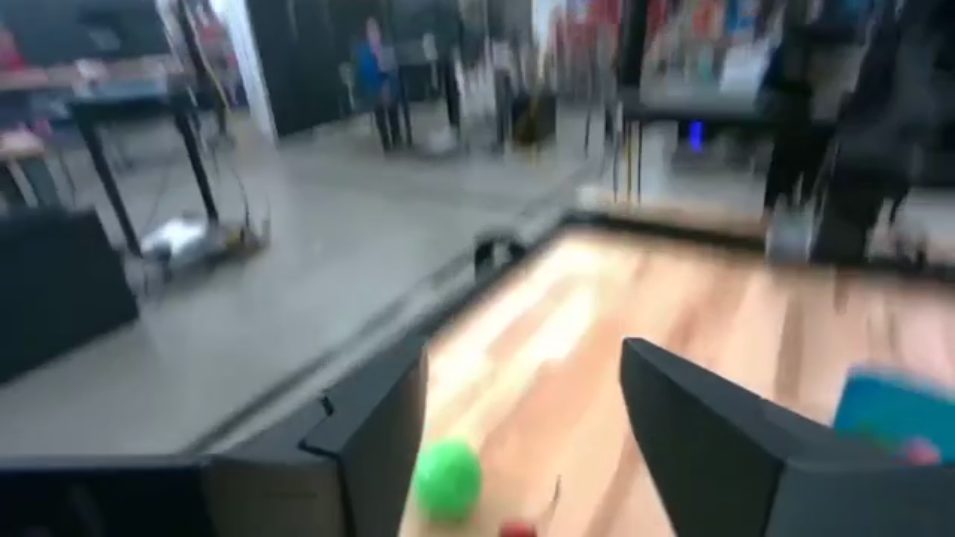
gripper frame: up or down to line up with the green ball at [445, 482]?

down

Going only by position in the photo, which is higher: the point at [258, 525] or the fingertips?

the fingertips

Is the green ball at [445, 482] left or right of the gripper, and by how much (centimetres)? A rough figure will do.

3cm left

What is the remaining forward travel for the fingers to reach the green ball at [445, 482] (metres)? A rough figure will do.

0.15m

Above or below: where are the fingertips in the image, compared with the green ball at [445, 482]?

above

